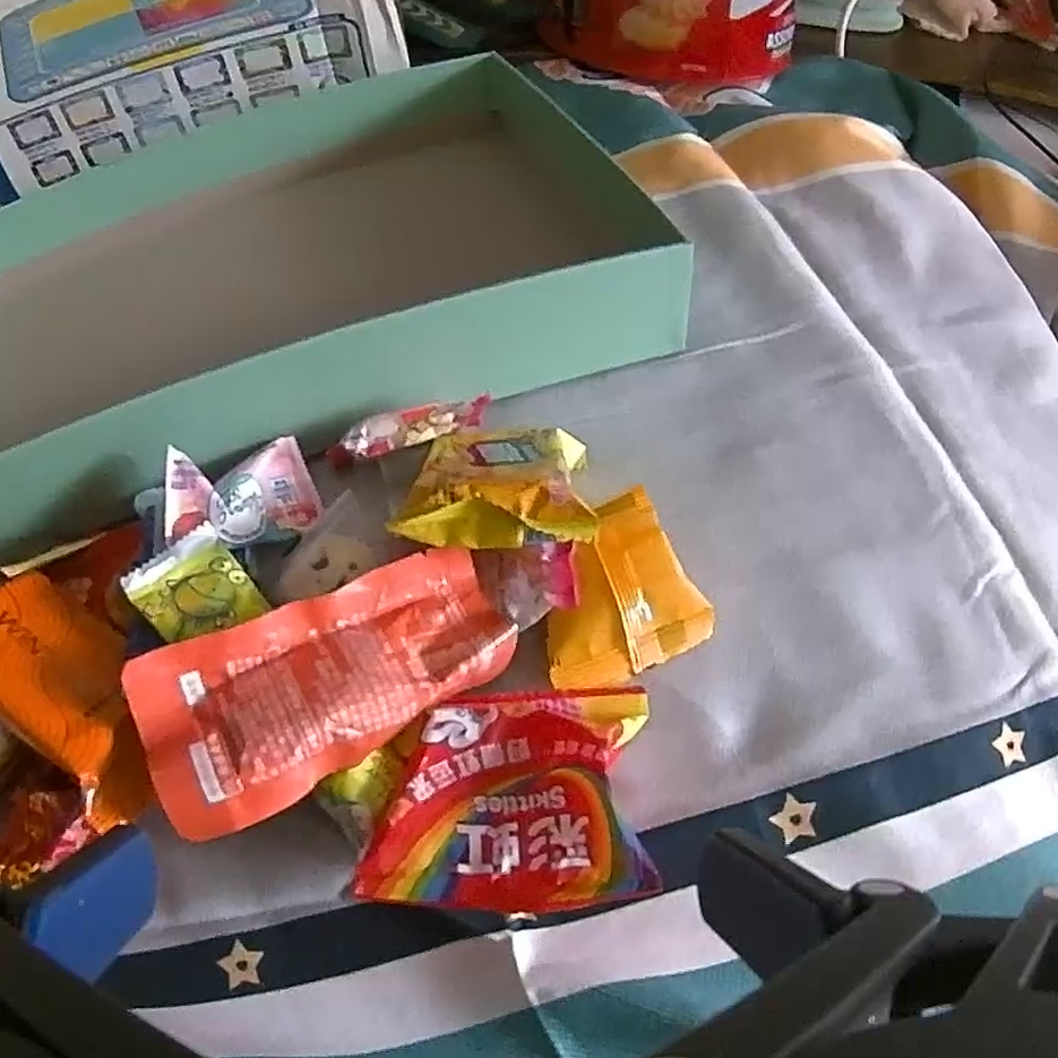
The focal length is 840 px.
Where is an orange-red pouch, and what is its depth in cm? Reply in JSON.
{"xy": [311, 696], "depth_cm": 24.7}
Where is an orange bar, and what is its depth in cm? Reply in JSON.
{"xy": [29, 665], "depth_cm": 26.4}
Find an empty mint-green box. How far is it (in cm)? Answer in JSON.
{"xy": [277, 362], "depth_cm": 30.1}
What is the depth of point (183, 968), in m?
0.250
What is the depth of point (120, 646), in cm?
28.3
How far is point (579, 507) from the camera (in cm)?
25.1
